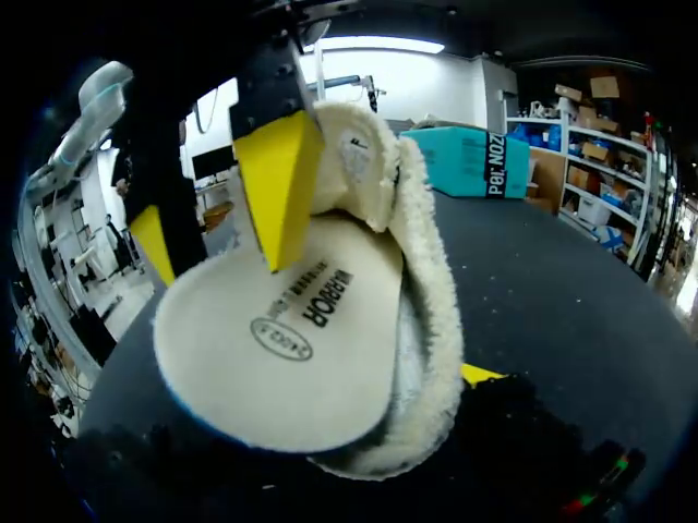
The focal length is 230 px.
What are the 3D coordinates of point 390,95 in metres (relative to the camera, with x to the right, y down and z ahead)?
(0.403, -2.711, 2.556)

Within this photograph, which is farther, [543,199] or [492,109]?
[492,109]

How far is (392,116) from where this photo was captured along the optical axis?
2.73 metres

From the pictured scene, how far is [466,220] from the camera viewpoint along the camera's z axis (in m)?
0.30

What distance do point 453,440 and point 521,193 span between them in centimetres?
55.6

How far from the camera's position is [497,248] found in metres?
0.22

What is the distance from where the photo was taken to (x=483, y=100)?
257.5 centimetres

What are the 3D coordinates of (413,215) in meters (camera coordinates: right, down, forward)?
(0.021, -0.026, 0.091)

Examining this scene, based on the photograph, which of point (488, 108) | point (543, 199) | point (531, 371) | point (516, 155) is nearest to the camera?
point (531, 371)

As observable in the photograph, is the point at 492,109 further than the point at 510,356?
Yes

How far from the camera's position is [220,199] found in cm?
271.2

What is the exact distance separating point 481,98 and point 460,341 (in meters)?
4.45

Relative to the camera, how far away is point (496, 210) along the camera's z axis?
0.34 meters

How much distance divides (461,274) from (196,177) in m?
3.30

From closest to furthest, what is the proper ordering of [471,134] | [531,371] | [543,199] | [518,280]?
[531,371]
[518,280]
[471,134]
[543,199]

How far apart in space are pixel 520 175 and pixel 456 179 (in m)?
0.19

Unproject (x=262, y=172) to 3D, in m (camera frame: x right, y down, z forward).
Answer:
(-0.024, -0.026, 0.047)

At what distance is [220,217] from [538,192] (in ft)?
11.78

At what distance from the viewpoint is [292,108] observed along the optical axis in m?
0.04

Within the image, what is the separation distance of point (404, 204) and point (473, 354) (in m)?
0.09

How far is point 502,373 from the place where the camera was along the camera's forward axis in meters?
0.10

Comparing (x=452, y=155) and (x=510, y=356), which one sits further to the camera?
(x=452, y=155)

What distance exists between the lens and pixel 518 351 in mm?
110
